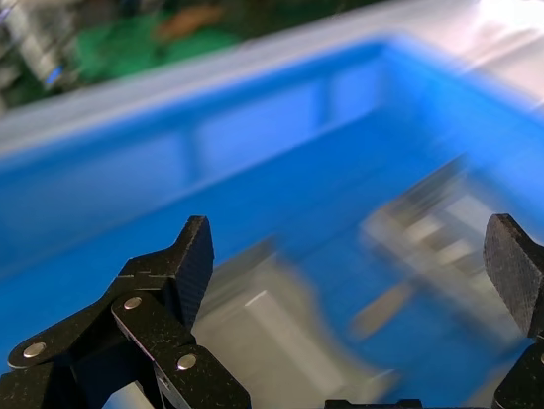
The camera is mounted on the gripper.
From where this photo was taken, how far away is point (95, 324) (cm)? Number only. 10.8
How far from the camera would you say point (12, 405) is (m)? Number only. 0.085
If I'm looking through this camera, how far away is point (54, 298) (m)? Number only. 0.313
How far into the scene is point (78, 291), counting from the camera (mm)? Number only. 316
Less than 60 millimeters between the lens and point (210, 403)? no
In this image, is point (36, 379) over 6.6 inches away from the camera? no
